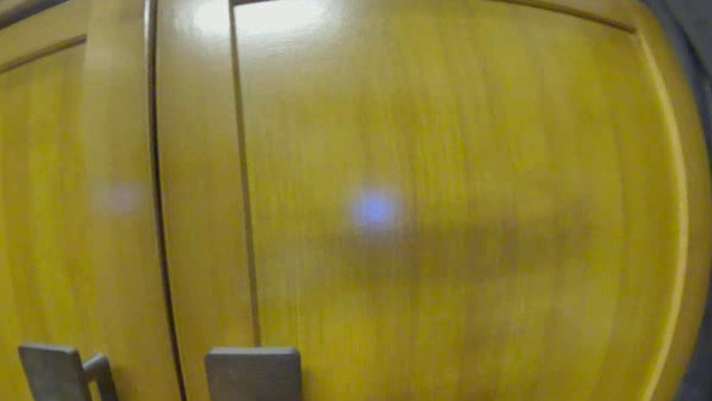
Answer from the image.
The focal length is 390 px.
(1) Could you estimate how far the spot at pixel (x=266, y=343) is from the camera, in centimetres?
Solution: roughly 13.5 cm
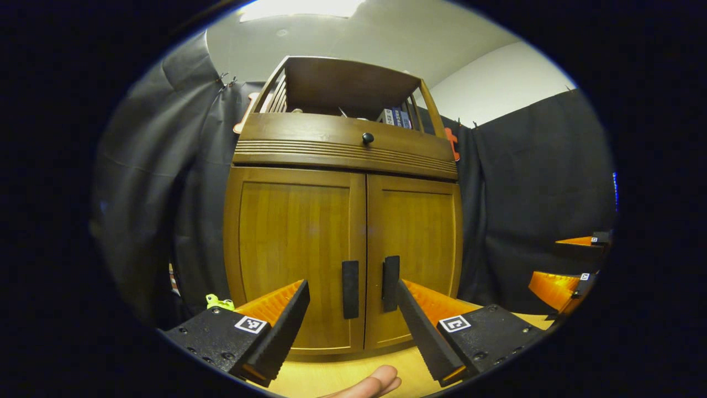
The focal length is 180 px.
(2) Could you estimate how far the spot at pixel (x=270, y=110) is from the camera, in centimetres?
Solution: roughly 45.7 cm
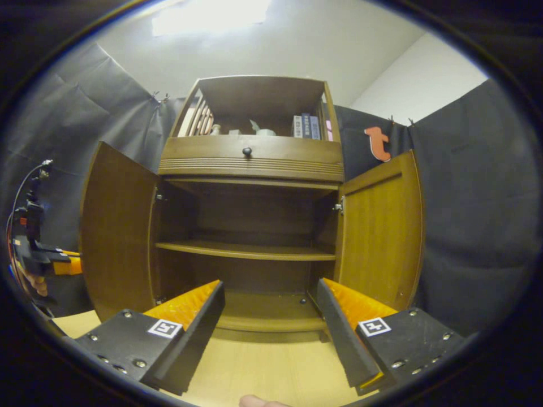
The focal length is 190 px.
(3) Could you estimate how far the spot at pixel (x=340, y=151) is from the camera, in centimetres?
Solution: roughly 50.4 cm
